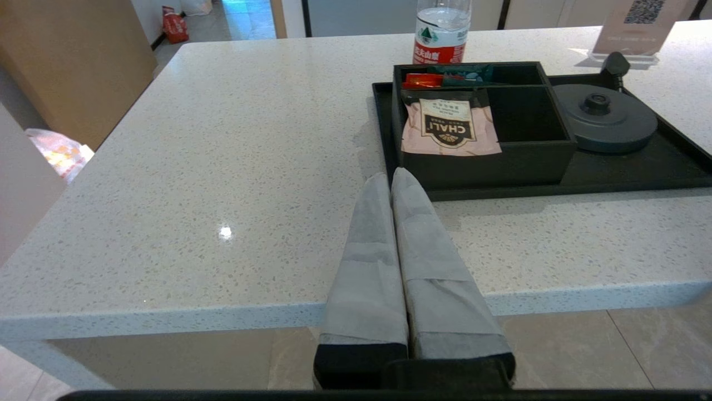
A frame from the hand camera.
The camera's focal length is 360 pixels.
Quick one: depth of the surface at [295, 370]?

106.3 cm

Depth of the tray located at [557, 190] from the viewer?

36.8 cm

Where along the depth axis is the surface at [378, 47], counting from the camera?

66.3 cm

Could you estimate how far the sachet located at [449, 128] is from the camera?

33.9 cm

